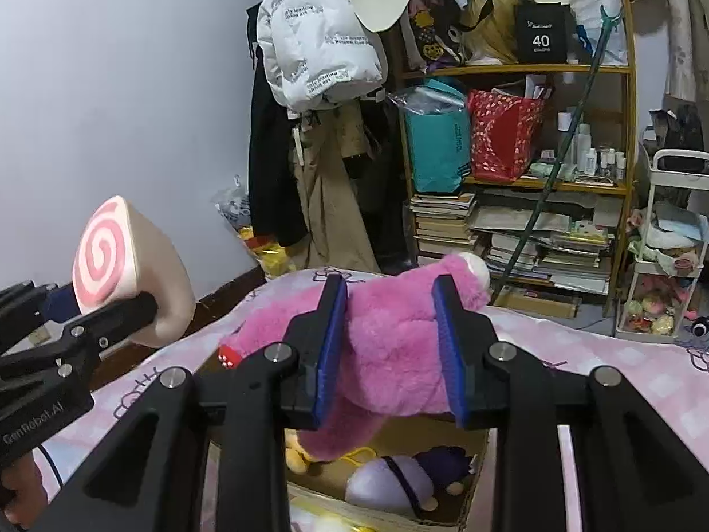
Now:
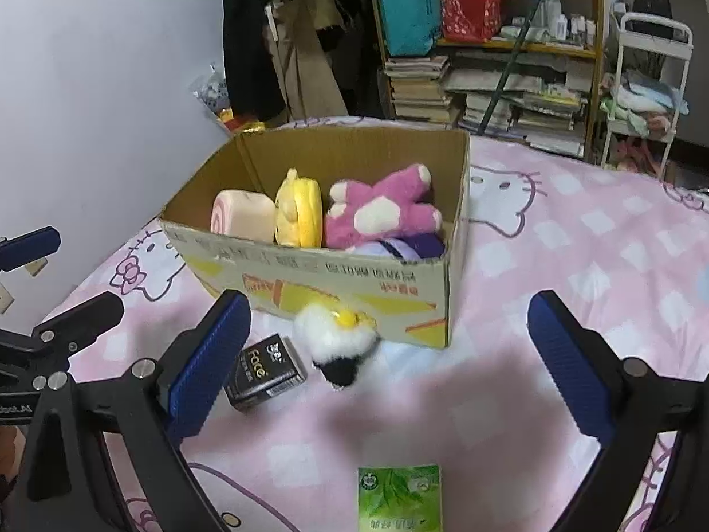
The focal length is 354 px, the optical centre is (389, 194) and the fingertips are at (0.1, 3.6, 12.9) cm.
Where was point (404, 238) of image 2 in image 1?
[419, 457]
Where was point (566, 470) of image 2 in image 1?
out of view
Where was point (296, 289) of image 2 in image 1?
[316, 504]
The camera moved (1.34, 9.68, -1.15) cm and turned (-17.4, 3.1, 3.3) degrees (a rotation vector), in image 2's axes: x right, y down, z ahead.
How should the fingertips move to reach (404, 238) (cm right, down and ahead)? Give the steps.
Match in image 1: (419, 457)
Lens distortion: too large to triangulate
Estimated depth ≈ 30.0 cm
Right of the camera = (x - centre x) × depth / focal length = (404 - 389) × 30.0 / 354 = 1.3 cm
Down from the camera = (y - centre y) × depth / focal length = (238 - 194) × 30.0 / 354 = 3.7 cm
Offset = (right, down, depth) - fingertips = (1.3, 3.7, 30.0) - (0.1, 3.6, 12.9) = (1.2, 0.1, 17.1) cm
Would closing now pinch that exact spot? no
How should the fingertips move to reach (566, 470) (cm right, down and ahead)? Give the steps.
Match in image 1: out of view, so can't triangulate
Estimated depth ≈ 16.3 cm
Right of the camera ≈ 12.1 cm
Down from the camera ≈ 18.9 cm
Offset = (right, down, depth) - fingertips = (12.1, 18.9, 16.3) - (0.1, 3.6, 12.9) = (12.0, 15.3, 3.4) cm
Would closing now pinch that exact spot? no
